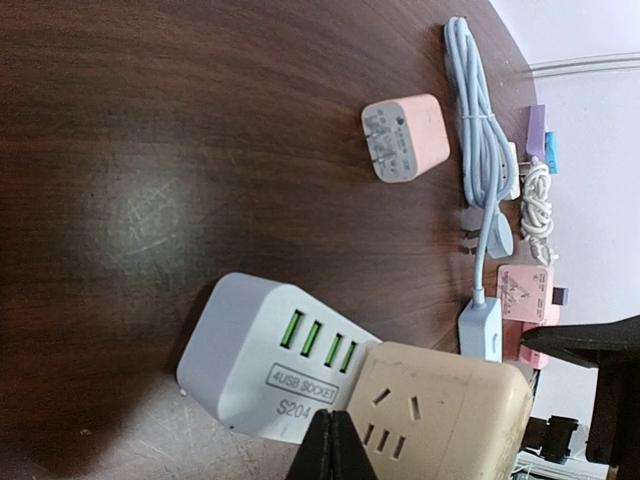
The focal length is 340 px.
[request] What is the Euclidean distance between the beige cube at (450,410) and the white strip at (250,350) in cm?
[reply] 6.3 cm
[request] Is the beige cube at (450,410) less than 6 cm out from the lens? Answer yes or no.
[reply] No
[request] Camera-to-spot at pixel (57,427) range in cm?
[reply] 7.2 cm
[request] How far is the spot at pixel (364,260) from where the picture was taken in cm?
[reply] 17.3 cm
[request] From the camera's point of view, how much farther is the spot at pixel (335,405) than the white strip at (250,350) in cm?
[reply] 2.6 cm
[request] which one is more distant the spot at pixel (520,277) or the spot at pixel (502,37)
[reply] The spot at pixel (502,37)
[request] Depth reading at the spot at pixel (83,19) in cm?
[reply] 7.1 cm
